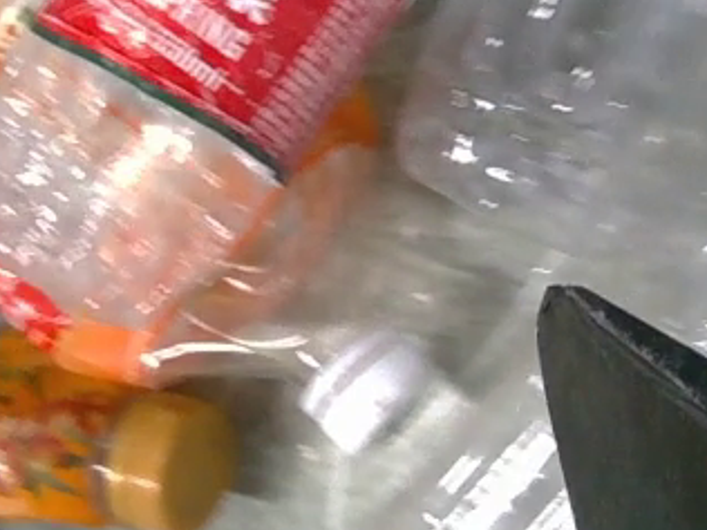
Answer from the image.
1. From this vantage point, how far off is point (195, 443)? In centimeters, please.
28.0cm
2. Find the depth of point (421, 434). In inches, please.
10.8in
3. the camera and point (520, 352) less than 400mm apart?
yes
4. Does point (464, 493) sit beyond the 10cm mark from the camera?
yes
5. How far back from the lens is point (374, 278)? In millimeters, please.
278mm
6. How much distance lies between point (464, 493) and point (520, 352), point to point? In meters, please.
0.043m
